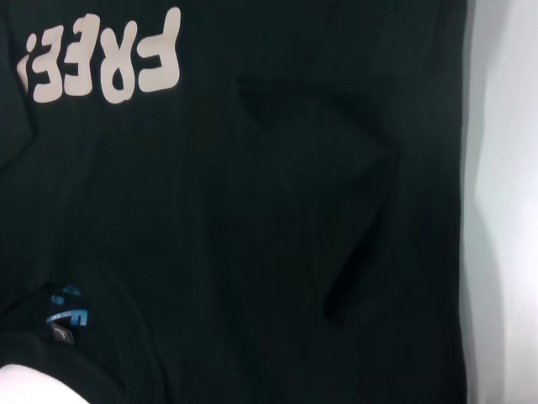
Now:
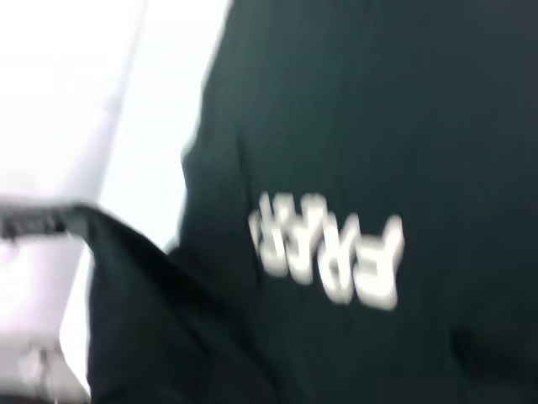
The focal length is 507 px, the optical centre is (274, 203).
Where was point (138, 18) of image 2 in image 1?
out of view
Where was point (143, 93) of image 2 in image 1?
out of view
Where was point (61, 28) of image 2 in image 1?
out of view
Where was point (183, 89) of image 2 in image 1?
out of view
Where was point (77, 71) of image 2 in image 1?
out of view
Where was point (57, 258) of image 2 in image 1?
out of view
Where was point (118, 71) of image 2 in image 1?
out of view
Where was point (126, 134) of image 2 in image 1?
out of view
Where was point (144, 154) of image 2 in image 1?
out of view
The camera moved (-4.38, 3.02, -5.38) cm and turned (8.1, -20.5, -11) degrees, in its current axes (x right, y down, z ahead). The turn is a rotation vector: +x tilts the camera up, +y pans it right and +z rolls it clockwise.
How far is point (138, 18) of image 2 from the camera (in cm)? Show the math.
Match in image 1: out of view, so can't triangulate
Depth ≈ 91.5 cm
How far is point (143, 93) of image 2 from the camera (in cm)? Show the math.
Match in image 1: out of view, so can't triangulate
Depth ≈ 90.5 cm
